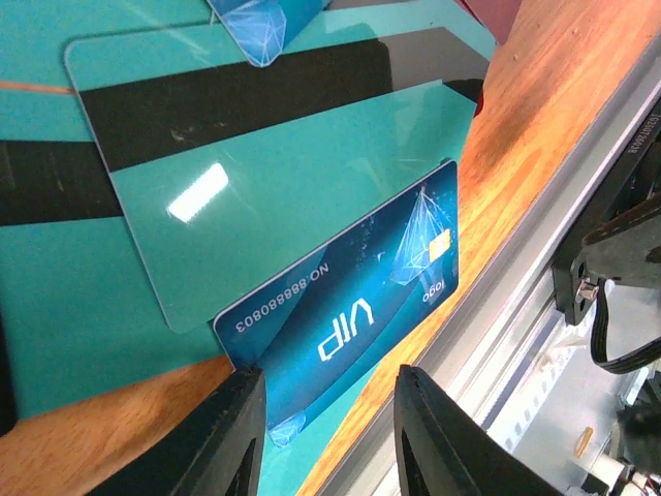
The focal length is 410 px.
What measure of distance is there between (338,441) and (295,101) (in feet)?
0.366

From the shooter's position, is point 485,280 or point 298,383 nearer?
point 298,383

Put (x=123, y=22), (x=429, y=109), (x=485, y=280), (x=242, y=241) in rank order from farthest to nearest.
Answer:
(x=485, y=280), (x=429, y=109), (x=242, y=241), (x=123, y=22)

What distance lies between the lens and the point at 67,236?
0.209 ft

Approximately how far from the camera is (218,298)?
3.35 inches

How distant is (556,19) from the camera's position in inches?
5.50

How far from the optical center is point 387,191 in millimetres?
110

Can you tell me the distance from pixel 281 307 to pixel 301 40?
58mm

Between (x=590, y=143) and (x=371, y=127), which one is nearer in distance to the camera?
(x=371, y=127)

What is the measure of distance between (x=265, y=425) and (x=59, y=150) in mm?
81

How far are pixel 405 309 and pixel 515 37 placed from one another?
0.094 m

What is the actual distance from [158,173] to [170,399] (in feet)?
0.160

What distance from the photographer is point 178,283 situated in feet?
0.256

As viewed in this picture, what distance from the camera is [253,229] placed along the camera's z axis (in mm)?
85

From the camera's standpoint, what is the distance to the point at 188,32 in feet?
0.213

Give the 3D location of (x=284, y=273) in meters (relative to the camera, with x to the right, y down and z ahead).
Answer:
(-0.010, 0.007, 0.095)

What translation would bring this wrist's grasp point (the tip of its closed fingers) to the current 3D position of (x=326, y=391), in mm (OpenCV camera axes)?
(-1, 10, 25)

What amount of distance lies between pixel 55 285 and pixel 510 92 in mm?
141

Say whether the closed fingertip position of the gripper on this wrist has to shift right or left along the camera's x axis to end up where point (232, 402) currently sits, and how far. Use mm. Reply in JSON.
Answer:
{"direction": "left", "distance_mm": 18}

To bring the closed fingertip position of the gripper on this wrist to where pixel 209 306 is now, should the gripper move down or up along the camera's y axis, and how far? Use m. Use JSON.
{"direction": "up", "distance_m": 0.021}

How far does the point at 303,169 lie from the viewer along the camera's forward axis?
0.292 ft

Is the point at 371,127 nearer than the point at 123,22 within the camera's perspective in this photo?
No

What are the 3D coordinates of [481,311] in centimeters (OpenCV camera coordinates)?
(6.8, 2.9, 17.8)

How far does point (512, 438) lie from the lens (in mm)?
251

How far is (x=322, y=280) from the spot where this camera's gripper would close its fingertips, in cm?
2.6

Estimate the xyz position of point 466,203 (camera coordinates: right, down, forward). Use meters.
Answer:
(0.049, -0.015, 0.141)

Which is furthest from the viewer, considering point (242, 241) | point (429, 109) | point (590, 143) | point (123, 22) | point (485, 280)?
point (590, 143)
